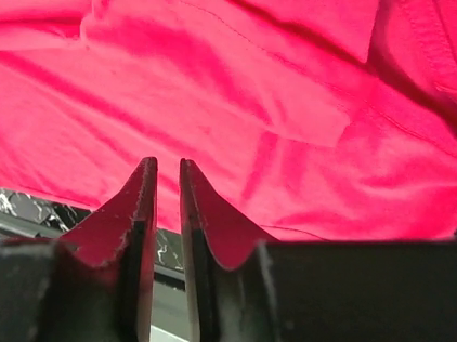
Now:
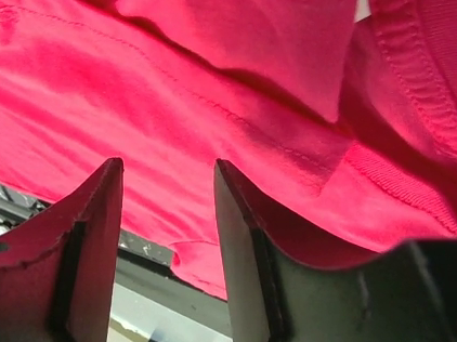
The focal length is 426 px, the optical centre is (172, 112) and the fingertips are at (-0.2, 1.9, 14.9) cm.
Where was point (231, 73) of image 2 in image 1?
[290, 26]
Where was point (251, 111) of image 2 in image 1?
[303, 57]
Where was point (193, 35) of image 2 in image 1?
out of view
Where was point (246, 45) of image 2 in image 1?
out of view
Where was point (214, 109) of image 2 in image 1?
[274, 58]
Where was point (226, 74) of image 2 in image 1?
[286, 27]
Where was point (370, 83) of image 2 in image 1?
[390, 32]
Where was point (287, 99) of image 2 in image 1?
[331, 44]
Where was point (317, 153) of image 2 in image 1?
[351, 87]
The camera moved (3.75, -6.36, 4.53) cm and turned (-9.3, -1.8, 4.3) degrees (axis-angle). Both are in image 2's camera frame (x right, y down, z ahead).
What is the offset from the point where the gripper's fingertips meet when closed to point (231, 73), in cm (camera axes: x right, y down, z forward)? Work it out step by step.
In image 1: (290, 26)
Lens distortion: small
With the camera's turn undone = (290, 26) rotated by (9.3, 1.8, -4.3) degrees = (301, -60)
Disparity in y = -60 − 73 = -133 px
Pixels from centre = -60 − 112 = -172 px
Depth = (focal length × move down − pixels from centre × move ahead) / disparity = (426 × (-6.36) − (-172) × 4.53) / (-133) = (-2709.36 − (-779.16)) / (-133) = -1930.2 / (-133) = 14.5 cm
Right of the camera = (x − centre x) × depth / focal length = (231 − 172) × 14.5 / 426 = 2.0 cm
Down from the camera = (y − centre y) × depth / focal length = (73 − 112) × 14.5 / 426 = -1.3 cm
Offset = (right, down, depth) − fingertips = (2.0, -1.3, 14.5) − (-0.2, 1.9, 14.9) = (2.2, -3.2, -0.4) cm
Between the fingers? no
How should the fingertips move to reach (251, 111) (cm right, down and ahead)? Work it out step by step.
In image 1: (303, 57)
Lens distortion: small
With the camera's turn undone = (303, 57) rotated by (9.3, 1.8, -4.3) degrees = (316, -27)
Disparity in y = -27 − 111 = -138 px
Pixels from centre = -27 − 112 = -139 px
Depth = (focal length × move down − pixels from centre × move ahead) / disparity = (426 × (-6.36) − (-139) × 4.53) / (-138) = (-2709.36 − (-629.67)) / (-138) = -2079.69 / (-138) = 15.1 cm
Right of the camera = (x − centre x) × depth / focal length = (251 − 172) × 15.1 / 426 = 2.8 cm
Down from the camera = (y − centre y) × depth / focal length = (111 − 112) × 15.1 / 426 = 0.0 cm
Offset = (right, down, depth) − fingertips = (2.8, 0.0, 15.1) − (-0.2, 1.9, 14.9) = (3.0, -1.9, 0.2) cm
Between the fingers? no
